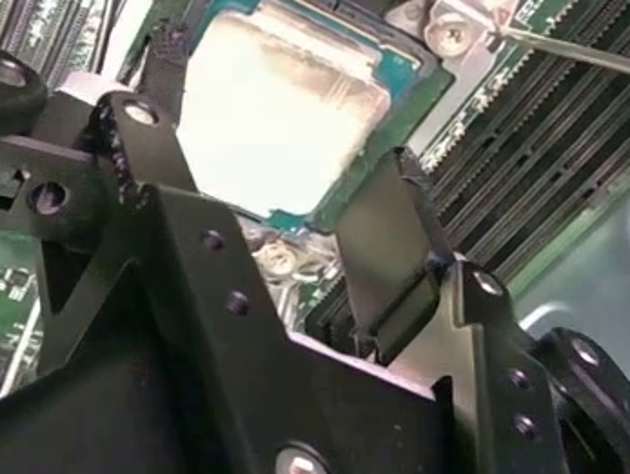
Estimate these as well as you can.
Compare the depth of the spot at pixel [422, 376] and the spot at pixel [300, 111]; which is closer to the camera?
spot at pixel [422, 376]
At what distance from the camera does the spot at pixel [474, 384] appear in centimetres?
9.3
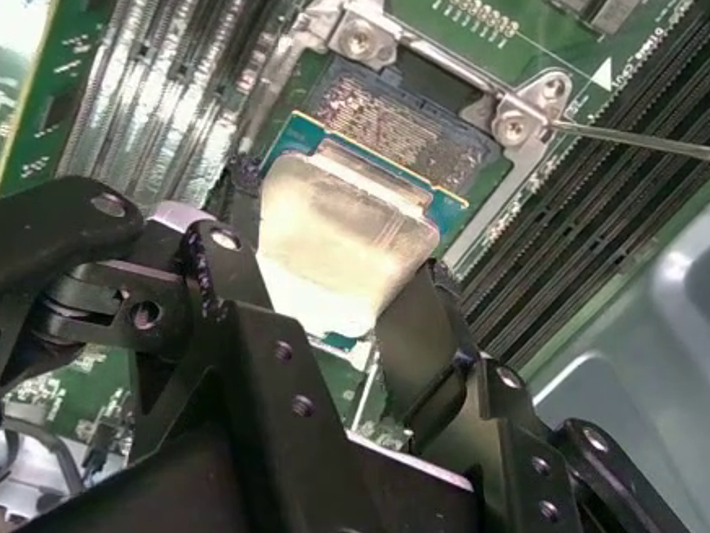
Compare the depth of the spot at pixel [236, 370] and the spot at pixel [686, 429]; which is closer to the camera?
spot at pixel [236, 370]
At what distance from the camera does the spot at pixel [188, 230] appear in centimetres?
11.3
